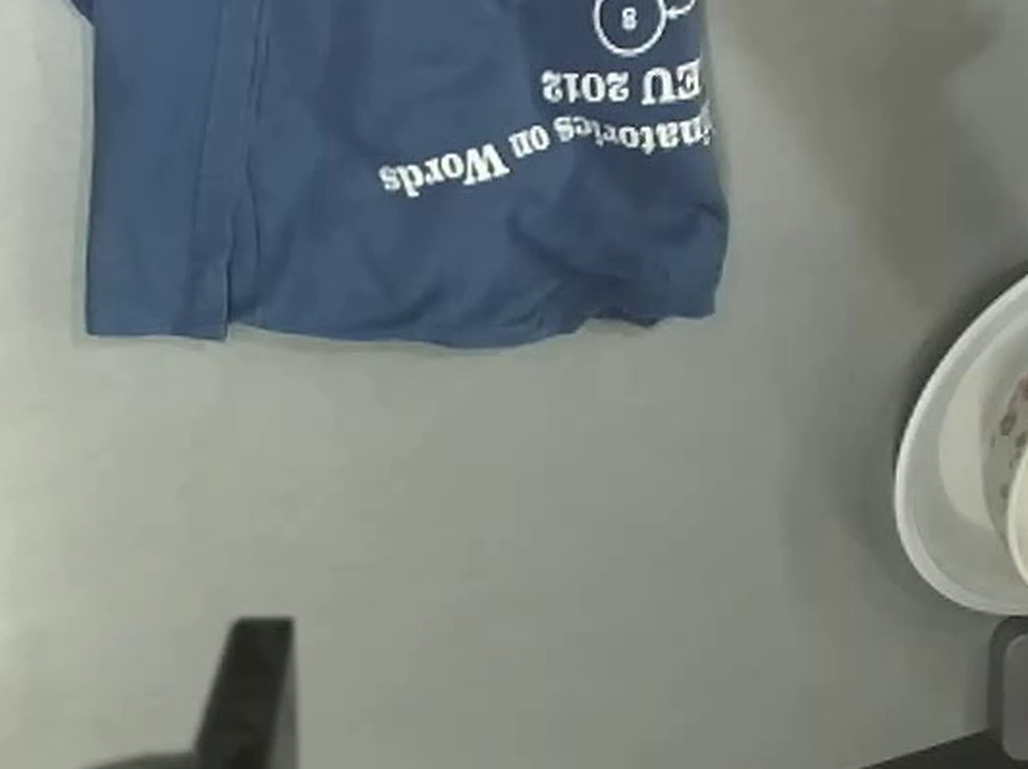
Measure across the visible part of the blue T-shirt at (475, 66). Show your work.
Actual size: about 23.8 cm
Edge pixels: (91, 66), (706, 66)
Apparent size = 706 - 91 = 615 px
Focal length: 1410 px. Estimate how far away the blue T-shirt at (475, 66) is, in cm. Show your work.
Depth = focal length * actual size / apparent size = 1410 * 23.8 / 615 = 54.6 cm
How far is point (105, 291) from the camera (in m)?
0.581
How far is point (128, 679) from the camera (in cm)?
69.7
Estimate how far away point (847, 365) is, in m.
0.694
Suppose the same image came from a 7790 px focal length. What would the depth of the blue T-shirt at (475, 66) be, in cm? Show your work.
Depth = focal length * actual size / apparent size = 7790 * 23.8 / 615 = 301.5 cm
